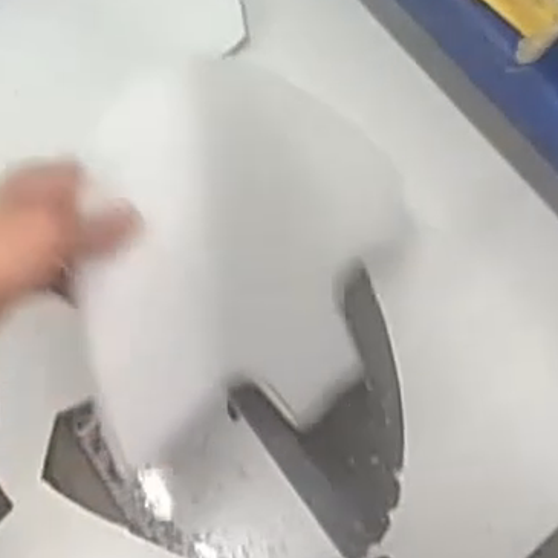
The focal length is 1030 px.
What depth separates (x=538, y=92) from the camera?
584 millimetres

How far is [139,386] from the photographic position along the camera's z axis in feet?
1.792

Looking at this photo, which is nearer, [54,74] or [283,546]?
[283,546]

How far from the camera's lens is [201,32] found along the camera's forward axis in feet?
2.374

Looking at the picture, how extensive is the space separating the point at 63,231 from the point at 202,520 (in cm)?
22.7

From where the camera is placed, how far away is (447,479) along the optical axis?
639mm

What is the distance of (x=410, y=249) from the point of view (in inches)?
26.25

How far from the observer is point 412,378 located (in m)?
0.659

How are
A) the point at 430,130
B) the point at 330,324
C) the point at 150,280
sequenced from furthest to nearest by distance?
the point at 430,130
the point at 330,324
the point at 150,280

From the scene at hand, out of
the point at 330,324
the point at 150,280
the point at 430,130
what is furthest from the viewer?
the point at 430,130

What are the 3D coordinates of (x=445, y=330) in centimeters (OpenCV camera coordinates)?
(10.8, 3.3, 66.8)

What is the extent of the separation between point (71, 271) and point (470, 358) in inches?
10.69

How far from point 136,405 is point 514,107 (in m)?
0.276

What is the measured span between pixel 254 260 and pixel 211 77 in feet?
0.349

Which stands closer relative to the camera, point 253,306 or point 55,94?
point 253,306

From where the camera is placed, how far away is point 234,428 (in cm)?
67.7

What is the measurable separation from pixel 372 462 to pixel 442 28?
27.2cm

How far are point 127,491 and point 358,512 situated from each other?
147 millimetres

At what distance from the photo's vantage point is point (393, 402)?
0.652m

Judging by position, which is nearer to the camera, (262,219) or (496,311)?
(262,219)

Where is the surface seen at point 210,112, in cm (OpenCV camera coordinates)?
(-3.8, -9.1, 55.6)

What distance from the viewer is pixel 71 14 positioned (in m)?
0.745

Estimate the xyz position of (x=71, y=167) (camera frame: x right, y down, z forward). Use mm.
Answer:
(-108, -58, 535)
